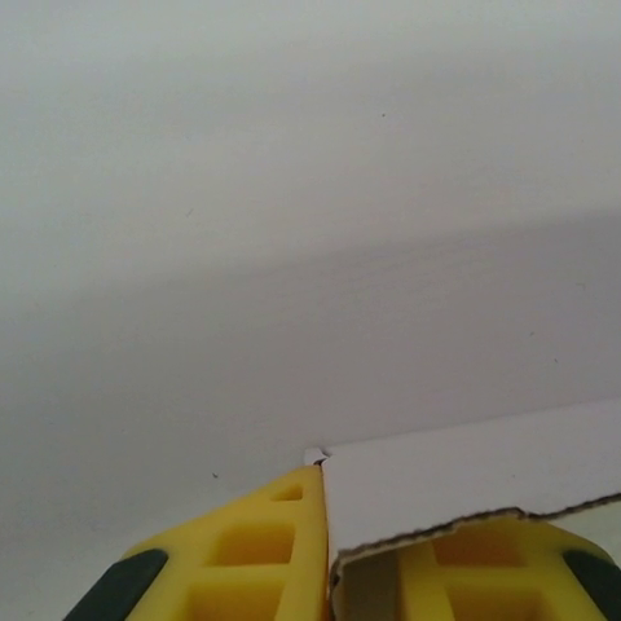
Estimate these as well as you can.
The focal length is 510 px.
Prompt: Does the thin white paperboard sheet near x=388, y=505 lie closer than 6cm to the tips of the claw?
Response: yes

